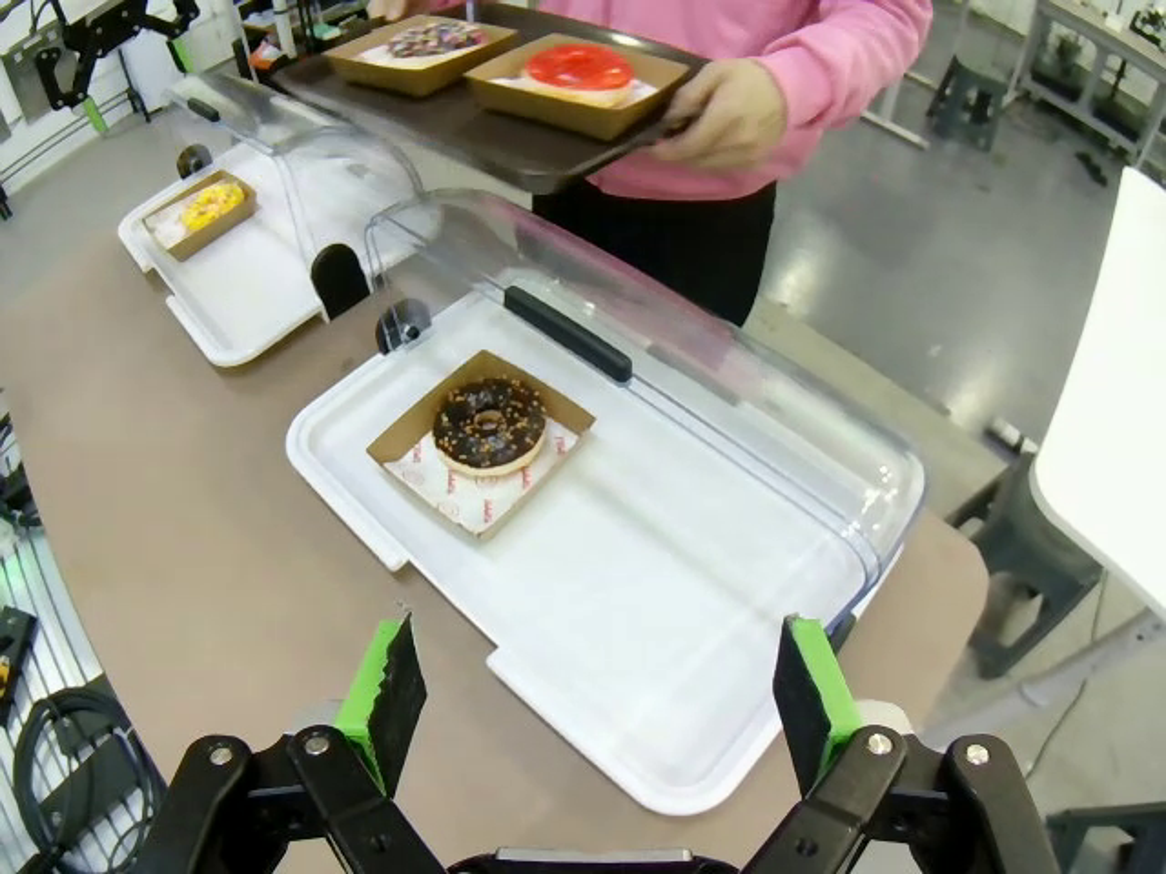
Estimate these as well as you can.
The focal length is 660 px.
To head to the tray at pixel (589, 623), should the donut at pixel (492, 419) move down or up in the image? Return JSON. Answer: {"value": "down"}
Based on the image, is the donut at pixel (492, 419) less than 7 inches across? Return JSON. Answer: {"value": true}
